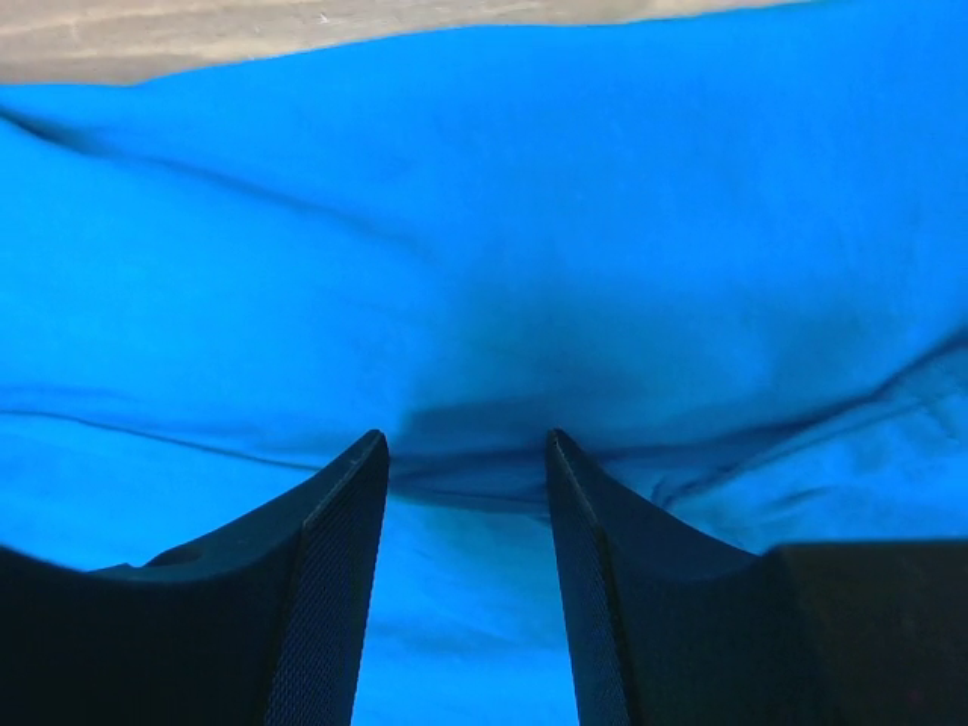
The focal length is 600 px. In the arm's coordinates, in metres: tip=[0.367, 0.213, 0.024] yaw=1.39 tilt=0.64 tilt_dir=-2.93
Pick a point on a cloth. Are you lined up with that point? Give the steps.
Cloth: pixel (462, 442)
Going straight down, the gripper lands at: (472, 433)
Gap right in the picture ~ -0.003 m
Gap up in the picture ~ -0.003 m
Picture right, in the arm's axes = (cos(yaw), sin(yaw)) = (cos(1.39), sin(1.39)) = (0.180, 0.984)
Picture up, in the arm's axes = (-sin(yaw), cos(yaw)) = (-0.984, 0.180)
Move = gap right * picture right + gap up * picture up = -0.003 * (0.180, 0.984) + (-0.003) * (-0.984, 0.180) = (0.002, -0.003) m
Target = tip + move = (0.367, 0.213) + (0.002, -0.003) = (0.369, 0.210) m
Length of the move = sqrt(0.002**2 + (-0.003)**2) = 0.004 m
Lined up (within 0.02 m)? 0.004 < 0.02, so yes
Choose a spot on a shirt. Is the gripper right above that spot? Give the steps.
Shirt: pixel (484, 227)
Going straight down, the gripper lands at: (472, 433)
Gap right in the picture ~ 0.005 m
Gap up in the picture ~ 0.053 m
Picture right, in the arm's axes = (cos(yaw), sin(yaw)) = (cos(1.39), sin(1.39)) = (0.180, 0.984)
Picture up, in the arm's axes = (-sin(yaw), cos(yaw)) = (-0.984, 0.180)
Move = gap right * picture right + gap up * picture up = 0.005 * (0.180, 0.984) + 0.053 * (-0.984, 0.180) = (-0.051, 0.014) m
Target = tip + move = (0.367, 0.213) + (-0.051, 0.014) = (0.316, 0.227) m
Length of the move = sqrt((-0.051)**2 + 0.014**2) = 0.053 m
Lined up (within 0.02 m)? 0.053 >= 0.02, so no
